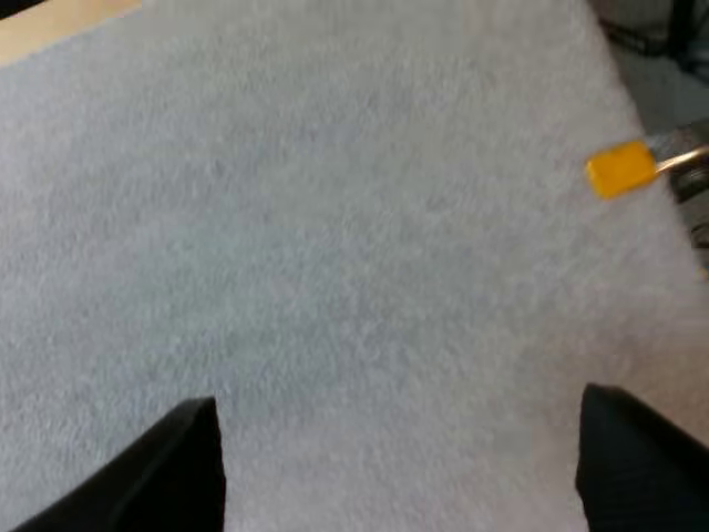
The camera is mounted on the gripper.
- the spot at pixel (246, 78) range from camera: 47.4 centimeters
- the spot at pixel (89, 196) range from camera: 48.3 centimeters
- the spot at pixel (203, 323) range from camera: 42.1 centimeters
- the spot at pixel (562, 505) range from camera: 32.8 centimeters
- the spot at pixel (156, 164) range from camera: 47.4 centimeters
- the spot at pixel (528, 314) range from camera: 36.4 centimeters
